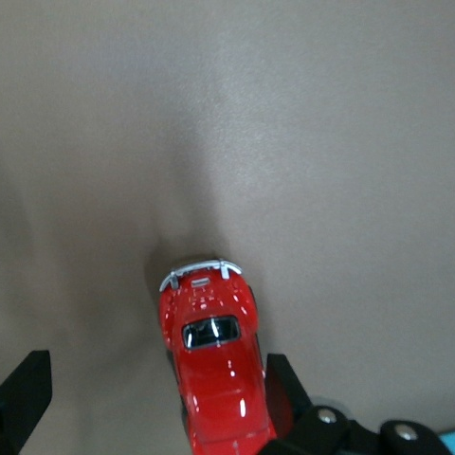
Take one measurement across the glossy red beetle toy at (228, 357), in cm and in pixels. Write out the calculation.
True size: about 3.6 cm
Edges: (175, 365), (258, 353)
Size in the image = sqrt((258 - 175)^2 + (365 - 353)^2) = 84 px
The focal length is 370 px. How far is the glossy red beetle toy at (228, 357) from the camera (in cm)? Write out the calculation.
Depth = focal length * true size / size in the image = 370 * 3.6 / 84 = 15.9 cm
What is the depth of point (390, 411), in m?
0.199
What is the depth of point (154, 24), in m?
0.157
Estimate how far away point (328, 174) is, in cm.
17.2
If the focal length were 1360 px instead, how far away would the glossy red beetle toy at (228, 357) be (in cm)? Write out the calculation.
Depth = focal length * true size / size in the image = 1360 * 3.6 / 84 = 58.3 cm
